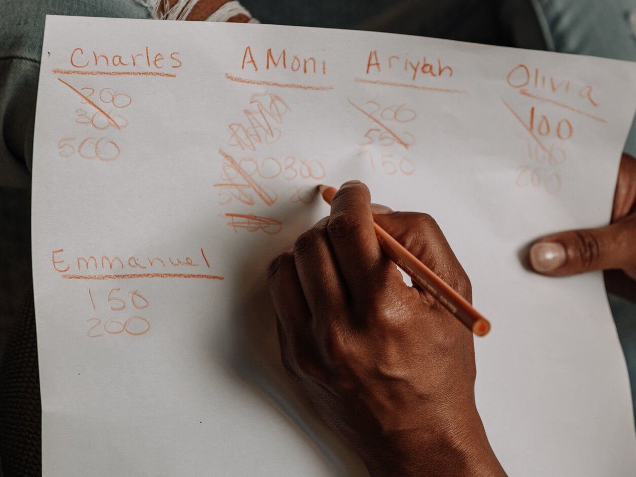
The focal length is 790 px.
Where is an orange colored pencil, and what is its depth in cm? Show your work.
Pixel: (424, 277)
Edge pixels: (318, 186), (487, 332)
Span in the image = √((487 - 318)² + (332 - 186)²) = 223 px
True span ≈ 7.8 cm
Distance from the camera = focal length · true span / span in the image = 790 · 7.8 / 223 = 27.6 cm
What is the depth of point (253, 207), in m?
0.346
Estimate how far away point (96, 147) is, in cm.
32.8
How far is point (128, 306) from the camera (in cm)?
32.9
